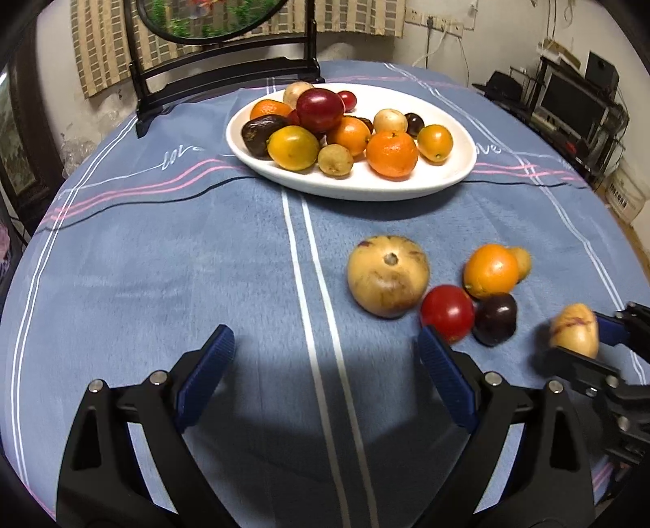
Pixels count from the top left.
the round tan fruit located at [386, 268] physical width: 4.3 centimeters
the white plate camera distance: 15.0 centimeters
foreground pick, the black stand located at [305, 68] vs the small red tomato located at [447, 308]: the small red tomato
